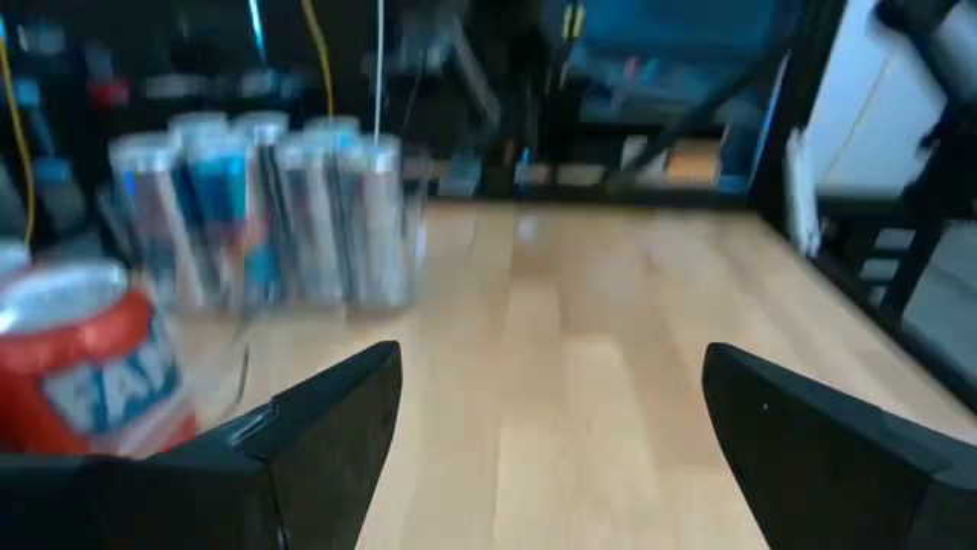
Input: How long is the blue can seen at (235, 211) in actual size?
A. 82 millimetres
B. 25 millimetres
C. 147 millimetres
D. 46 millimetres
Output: C
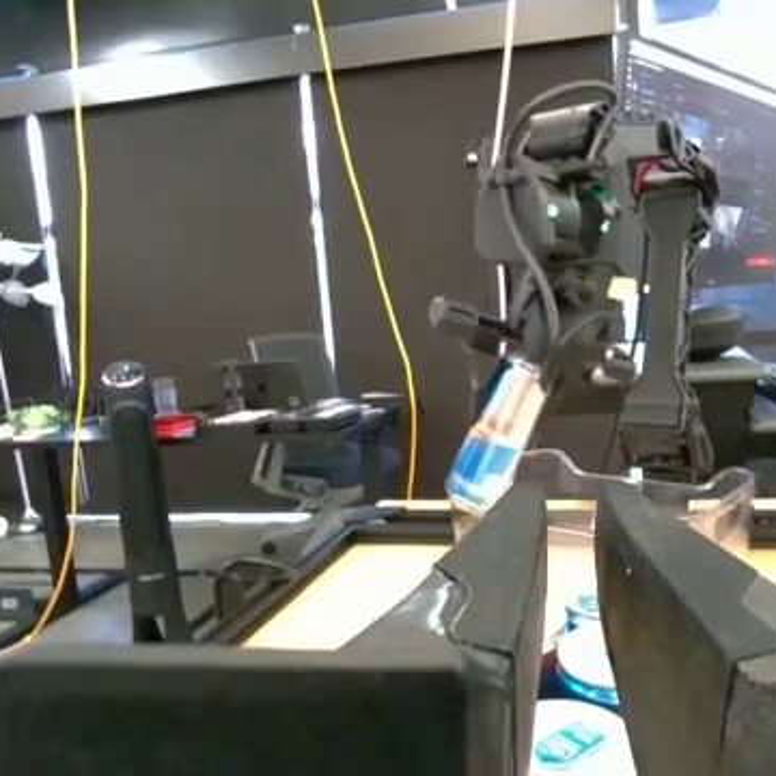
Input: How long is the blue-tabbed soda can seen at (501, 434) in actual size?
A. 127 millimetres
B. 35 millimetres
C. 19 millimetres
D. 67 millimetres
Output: A
